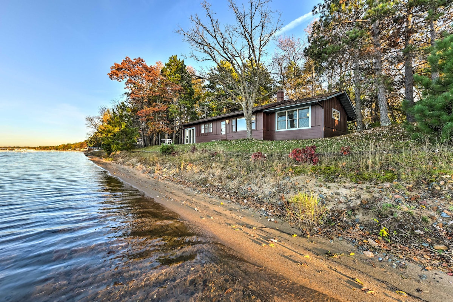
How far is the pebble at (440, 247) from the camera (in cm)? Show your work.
Endpoints: (432, 247), (447, 247)
Physical span ≈ 22.3 cm
Span in the image = 447 - 432 = 15 px
Focal length ≈ 180 px
Depth = focal length * physical span / span in the image = 180 * 22.3 / 15 = 267.6 cm
